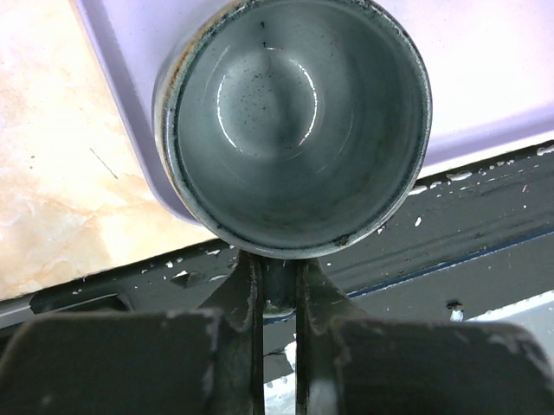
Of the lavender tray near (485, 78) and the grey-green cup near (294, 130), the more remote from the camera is the lavender tray.
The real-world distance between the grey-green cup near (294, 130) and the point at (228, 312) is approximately 10.9 cm.
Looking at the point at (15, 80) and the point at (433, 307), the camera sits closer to the point at (15, 80).
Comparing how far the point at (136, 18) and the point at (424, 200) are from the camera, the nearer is the point at (136, 18).
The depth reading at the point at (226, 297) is 8.6 cm.
